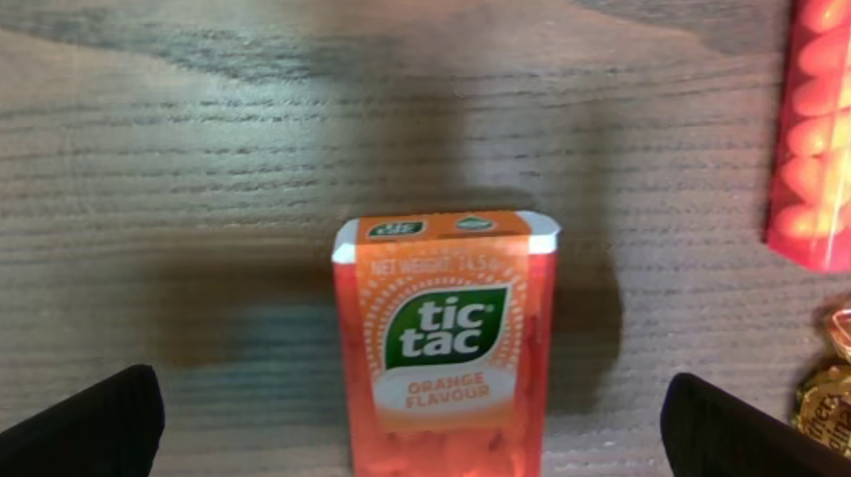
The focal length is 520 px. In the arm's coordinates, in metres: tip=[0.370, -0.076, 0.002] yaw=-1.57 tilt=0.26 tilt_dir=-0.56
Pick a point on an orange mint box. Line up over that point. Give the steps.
Orange mint box: at (441, 274)
Spot straight below the gripper: (402, 403)
Error right in the picture ≈ 0.006 m
Error up in the picture ≈ 0.028 m
Picture right, in the arm's axes = (cos(yaw), sin(yaw)) = (cos(-1.57), sin(-1.57)) = (0.001, -1.000)
Picture up, in the arm's axes = (-sin(yaw), cos(yaw)) = (1.000, 0.001)
Move = error right · picture right + error up · picture up = 0.006 · (0.001, -1.000) + 0.028 · (1.000, 0.001) = (0.028, -0.006) m
Target = tip + move = (0.370, -0.076) + (0.028, -0.006) = (0.398, -0.082) m
Length of the move = √(0.028² + (-0.006)²) = 0.029 m
Already lined up (within 0.02 m)? 0.029 ≥ 0.02, so no
